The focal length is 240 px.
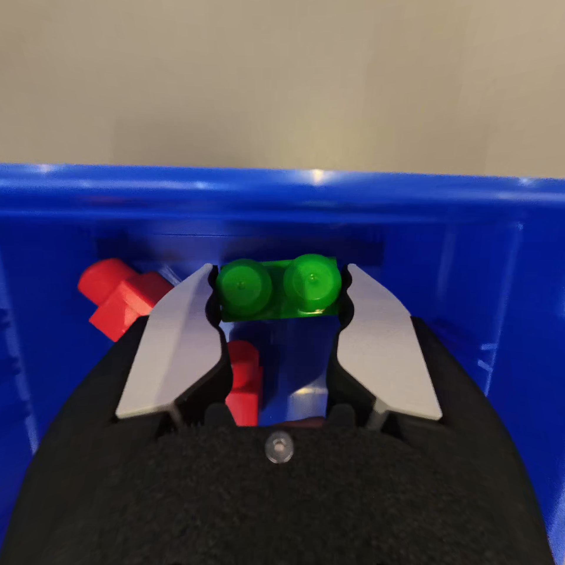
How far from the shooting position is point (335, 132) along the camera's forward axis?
0.452 ft

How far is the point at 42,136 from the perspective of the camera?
14.0 cm

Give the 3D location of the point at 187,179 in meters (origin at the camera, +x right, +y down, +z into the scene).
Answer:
(-0.019, -0.021, 0.048)

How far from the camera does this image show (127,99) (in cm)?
13.5

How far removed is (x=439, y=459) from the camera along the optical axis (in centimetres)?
5.1

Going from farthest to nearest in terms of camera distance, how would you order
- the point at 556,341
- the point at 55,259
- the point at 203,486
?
1. the point at 55,259
2. the point at 556,341
3. the point at 203,486

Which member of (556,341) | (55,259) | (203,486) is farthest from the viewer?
(55,259)

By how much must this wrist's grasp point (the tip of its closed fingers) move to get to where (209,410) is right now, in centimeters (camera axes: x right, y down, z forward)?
(-1.7, 4.1, -8.5)

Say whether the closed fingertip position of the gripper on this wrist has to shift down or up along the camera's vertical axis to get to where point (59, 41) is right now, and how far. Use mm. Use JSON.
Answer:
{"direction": "up", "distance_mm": 122}

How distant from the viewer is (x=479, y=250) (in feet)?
0.278

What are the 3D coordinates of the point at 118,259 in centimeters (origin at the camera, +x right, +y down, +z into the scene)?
(-9.6, -1.4, 13.8)

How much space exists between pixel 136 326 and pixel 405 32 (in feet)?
0.640

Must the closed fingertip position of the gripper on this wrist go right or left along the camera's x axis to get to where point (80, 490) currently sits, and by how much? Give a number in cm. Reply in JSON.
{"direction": "left", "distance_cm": 3.9}

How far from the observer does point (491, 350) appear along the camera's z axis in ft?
0.267

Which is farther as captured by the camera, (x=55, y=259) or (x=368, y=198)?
(x=55, y=259)

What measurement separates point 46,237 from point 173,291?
3.14 inches

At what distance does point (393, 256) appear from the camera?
0.458 feet

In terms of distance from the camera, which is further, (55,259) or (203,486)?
(55,259)

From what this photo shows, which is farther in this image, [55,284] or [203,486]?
[55,284]

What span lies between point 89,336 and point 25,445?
0.182ft

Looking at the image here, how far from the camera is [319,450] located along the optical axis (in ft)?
0.160

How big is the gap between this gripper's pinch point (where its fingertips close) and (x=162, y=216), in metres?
0.076

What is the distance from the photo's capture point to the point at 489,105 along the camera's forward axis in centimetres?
13.4

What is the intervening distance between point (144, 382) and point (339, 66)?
0.175 metres

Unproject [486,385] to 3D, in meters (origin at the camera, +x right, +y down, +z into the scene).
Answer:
(0.072, 0.037, 0.084)

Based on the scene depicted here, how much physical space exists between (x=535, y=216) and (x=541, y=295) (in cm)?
2.2

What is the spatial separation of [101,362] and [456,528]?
0.090 meters
